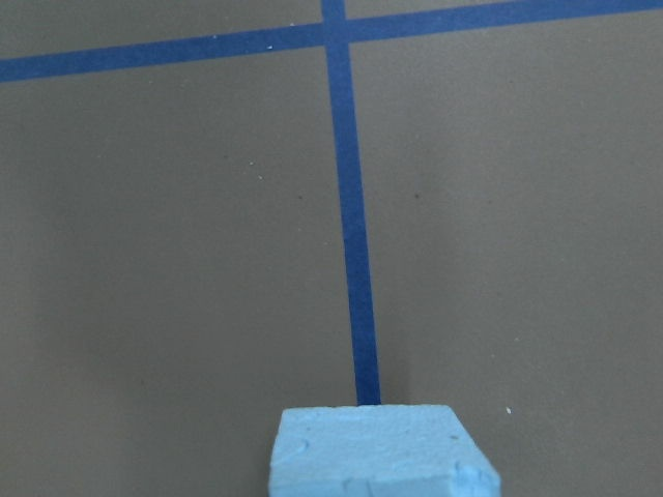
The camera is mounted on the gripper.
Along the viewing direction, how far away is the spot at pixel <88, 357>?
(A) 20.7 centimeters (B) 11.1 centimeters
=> A
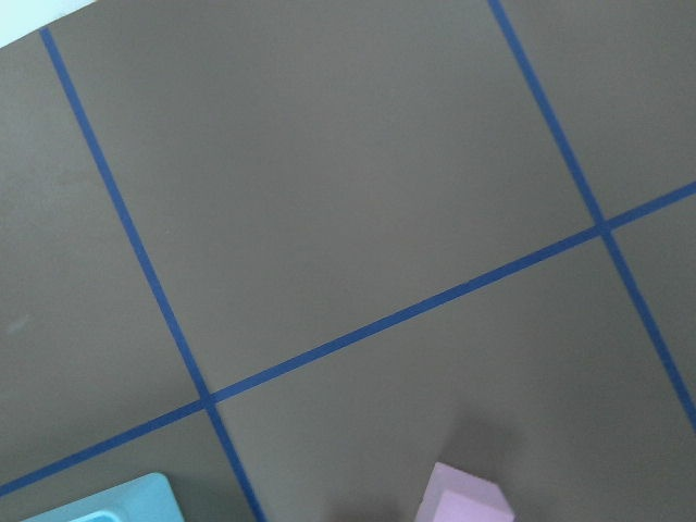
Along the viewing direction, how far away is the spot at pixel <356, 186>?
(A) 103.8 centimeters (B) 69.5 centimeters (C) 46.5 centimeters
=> C
